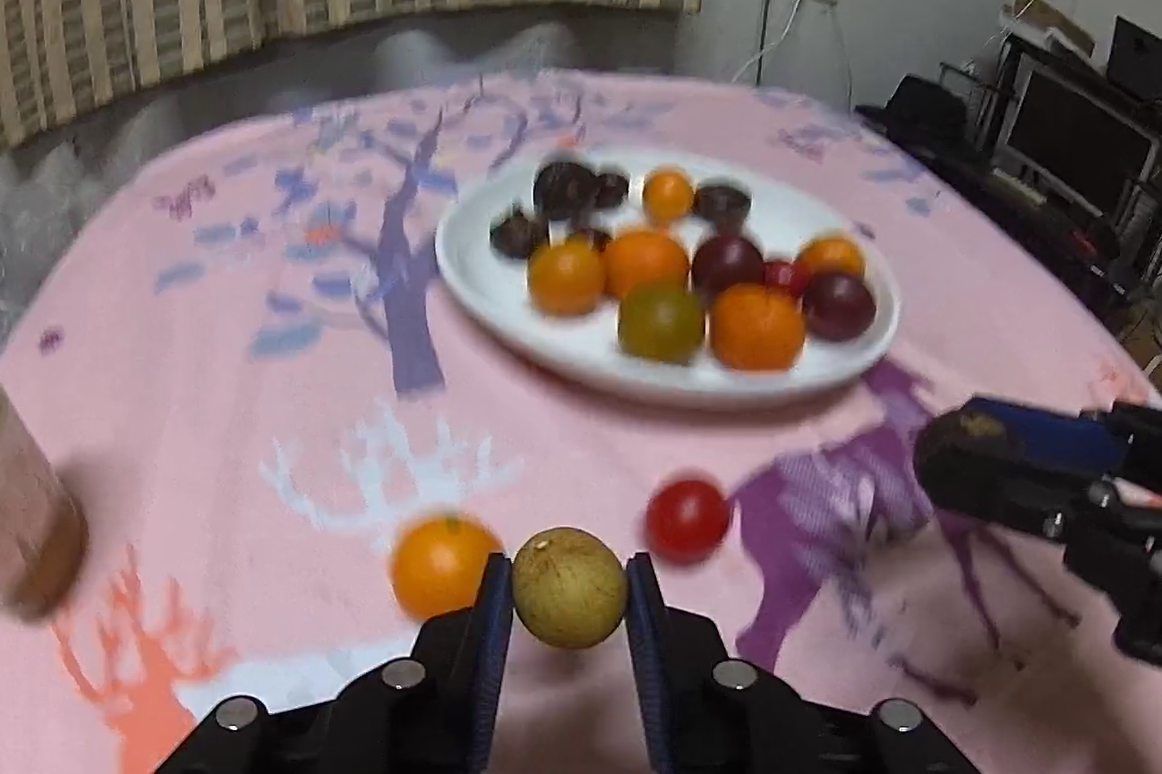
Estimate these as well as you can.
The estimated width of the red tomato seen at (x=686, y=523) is 2.9 cm.
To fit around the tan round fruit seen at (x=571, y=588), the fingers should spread 2.4 cm.
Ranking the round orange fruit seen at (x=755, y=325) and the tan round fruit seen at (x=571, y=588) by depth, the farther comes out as the round orange fruit.
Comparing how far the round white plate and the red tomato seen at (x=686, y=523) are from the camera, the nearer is the red tomato.
